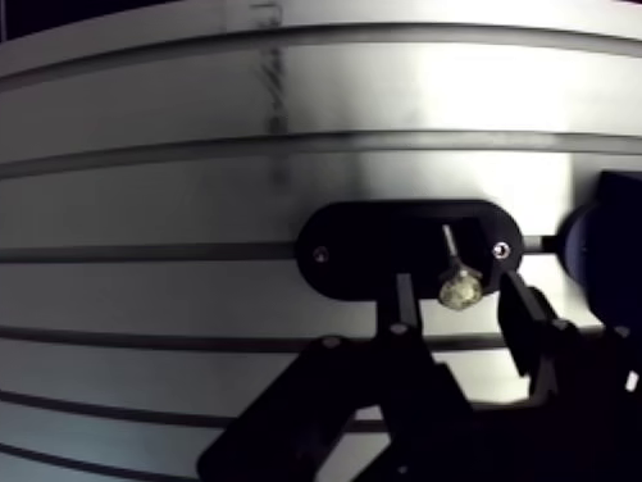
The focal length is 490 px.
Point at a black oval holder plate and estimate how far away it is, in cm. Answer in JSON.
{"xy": [370, 240], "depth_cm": 21.7}
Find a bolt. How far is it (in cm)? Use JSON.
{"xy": [500, 250], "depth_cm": 22.2}
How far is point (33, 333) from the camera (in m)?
0.250
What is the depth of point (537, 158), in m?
0.219
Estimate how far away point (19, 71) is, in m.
0.206
